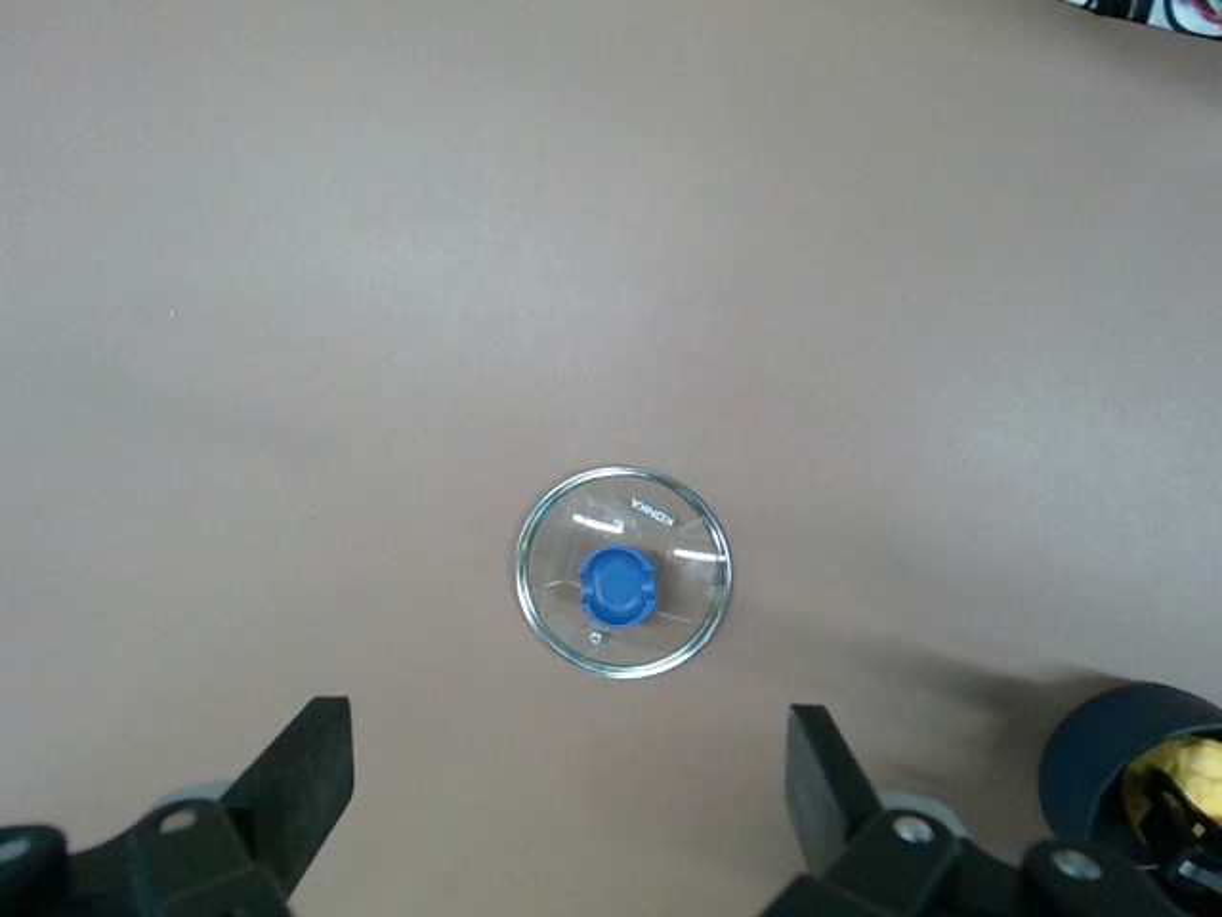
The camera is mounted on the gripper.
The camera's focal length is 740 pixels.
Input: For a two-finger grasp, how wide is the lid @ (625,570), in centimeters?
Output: 17.3 centimeters.
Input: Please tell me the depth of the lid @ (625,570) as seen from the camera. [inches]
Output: 21.5 inches.
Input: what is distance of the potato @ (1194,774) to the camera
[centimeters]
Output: 52.4 centimeters.
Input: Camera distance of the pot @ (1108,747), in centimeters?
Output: 51.9 centimeters.
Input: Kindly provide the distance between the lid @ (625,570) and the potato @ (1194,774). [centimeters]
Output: 43.1 centimeters.
